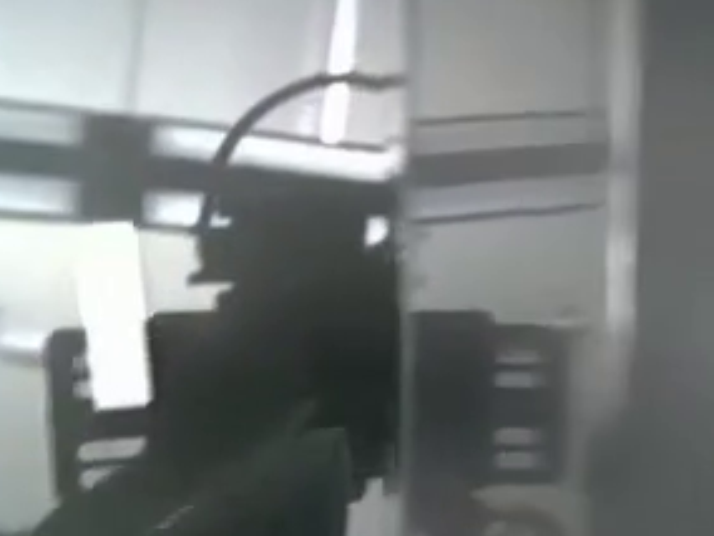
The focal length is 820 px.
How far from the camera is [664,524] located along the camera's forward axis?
0.157 metres

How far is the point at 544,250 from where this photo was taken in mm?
153

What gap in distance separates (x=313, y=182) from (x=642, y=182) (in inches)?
2.48

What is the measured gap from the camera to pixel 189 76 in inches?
5.74

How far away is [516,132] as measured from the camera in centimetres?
15.2

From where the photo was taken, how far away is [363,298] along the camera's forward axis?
151mm

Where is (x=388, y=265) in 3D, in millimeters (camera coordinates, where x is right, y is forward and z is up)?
(6, 151, 0)

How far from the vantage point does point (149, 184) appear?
5.83 inches

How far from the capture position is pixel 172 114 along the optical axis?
5.74 inches

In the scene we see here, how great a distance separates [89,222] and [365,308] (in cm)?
5.0

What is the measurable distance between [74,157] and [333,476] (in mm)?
77

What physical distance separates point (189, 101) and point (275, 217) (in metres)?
0.024

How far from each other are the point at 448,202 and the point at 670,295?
48mm

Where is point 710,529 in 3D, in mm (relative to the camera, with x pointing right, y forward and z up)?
(73, 157, -54)

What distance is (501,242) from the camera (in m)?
0.152

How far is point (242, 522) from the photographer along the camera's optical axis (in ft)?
0.250

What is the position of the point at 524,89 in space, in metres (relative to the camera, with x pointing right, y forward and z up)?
(0.032, 0.152, 0.033)

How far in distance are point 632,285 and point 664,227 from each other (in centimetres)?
1.3
